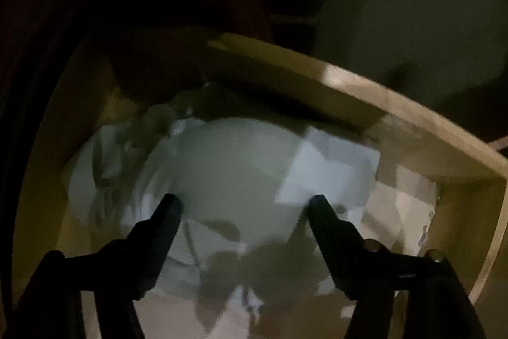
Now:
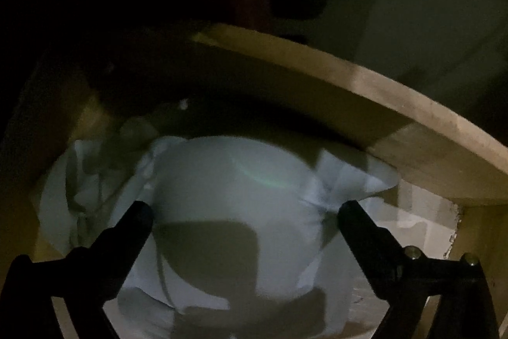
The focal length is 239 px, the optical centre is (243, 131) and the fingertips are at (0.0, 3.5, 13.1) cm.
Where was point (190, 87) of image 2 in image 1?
[205, 77]
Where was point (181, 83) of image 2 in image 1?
[196, 72]
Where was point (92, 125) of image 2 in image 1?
[117, 110]
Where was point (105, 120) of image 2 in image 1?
[129, 105]
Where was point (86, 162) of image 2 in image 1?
[110, 144]
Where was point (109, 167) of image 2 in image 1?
[135, 147]
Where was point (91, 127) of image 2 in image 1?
[117, 111]
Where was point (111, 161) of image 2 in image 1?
[137, 141]
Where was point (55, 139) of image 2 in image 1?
[83, 125]
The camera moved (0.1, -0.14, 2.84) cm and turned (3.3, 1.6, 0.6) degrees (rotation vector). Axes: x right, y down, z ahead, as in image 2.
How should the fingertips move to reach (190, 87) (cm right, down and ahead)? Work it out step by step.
Same point in image 1: (205, 77)
Lens distortion: small
Corrected for the turn = (205, 77) rotated by (-3.3, -1.6, -0.6) degrees = (198, 92)
Disparity in x = 198 − 190 = 8 px, too small to triangulate
Depth ≈ 14.0 cm
Right of the camera ≈ -3.2 cm
Down from the camera ≈ -2.7 cm
From the fingertips = (right, down, depth) − fingertips = (-3.2, -2.7, 14.0) − (0.0, 3.5, 13.1) = (-3.2, -6.2, 0.9) cm
Between the fingers? no
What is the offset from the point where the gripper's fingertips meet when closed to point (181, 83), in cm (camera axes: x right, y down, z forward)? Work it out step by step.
Same point in image 1: (196, 72)
Lens distortion: too large to triangulate
Depth ≈ 14.0 cm
Right of the camera ≈ -3.8 cm
Down from the camera ≈ -3.0 cm
From the fingertips = (right, down, depth) − fingertips = (-3.8, -3.0, 14.0) − (0.0, 3.5, 13.1) = (-3.8, -6.5, 0.9) cm
Between the fingers? no
